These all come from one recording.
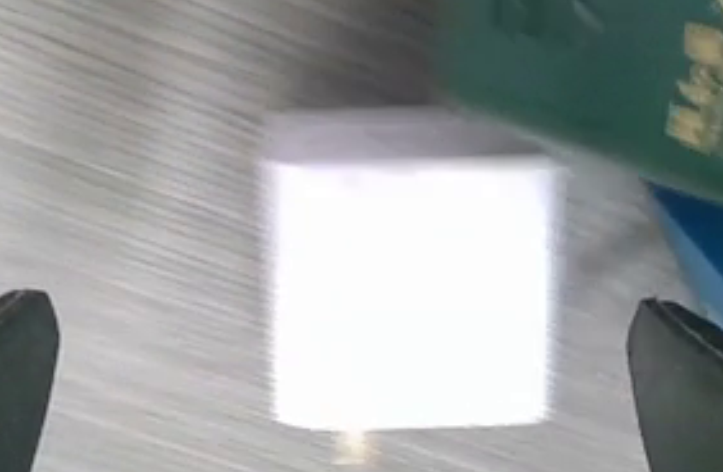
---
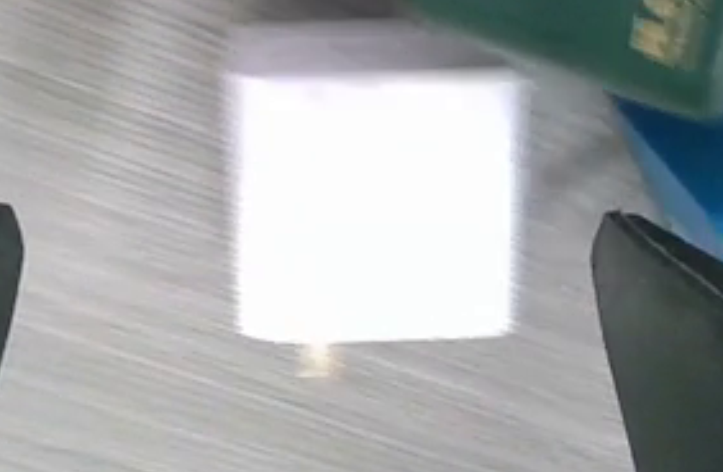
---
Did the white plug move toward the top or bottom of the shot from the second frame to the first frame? bottom
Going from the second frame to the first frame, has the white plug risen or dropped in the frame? dropped
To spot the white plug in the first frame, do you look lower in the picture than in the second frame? yes
